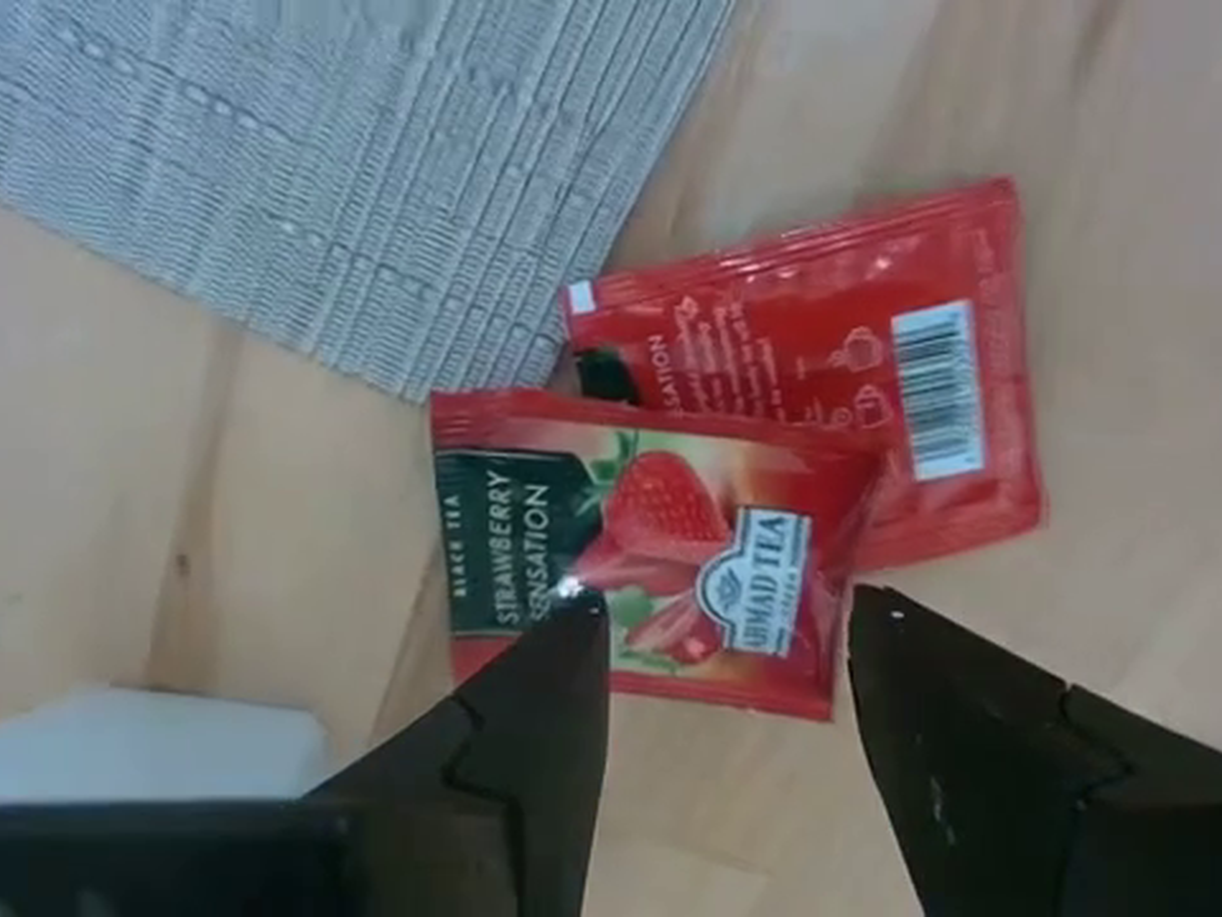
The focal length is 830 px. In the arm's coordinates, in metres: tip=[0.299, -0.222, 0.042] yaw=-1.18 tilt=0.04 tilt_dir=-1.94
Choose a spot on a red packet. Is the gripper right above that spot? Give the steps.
Red packet: at (693, 513)
Spot straight below the gripper: (702, 517)
Error right in the picture ≈ -0.002 m
Error up in the picture ≈ 0.001 m
Picture right, in the arm's axes = (cos(yaw), sin(yaw)) = (cos(-1.18), sin(-1.18)) = (0.381, -0.925)
Picture up, in the arm's axes = (-sin(yaw), cos(yaw)) = (0.925, 0.381)
Move = error right × picture right + error up × picture up = -0.002 × (0.381, -0.925) + 0.001 × (0.925, 0.381) = (0.000, 0.002) m
Target = tip + move = (0.299, -0.222) + (0.000, 0.002) = (0.299, -0.220) m
Distance to move = √(0.000² + 0.002²) = 0.002 m
Lined up (within 0.02 m)? 0.002 < 0.02, so yes
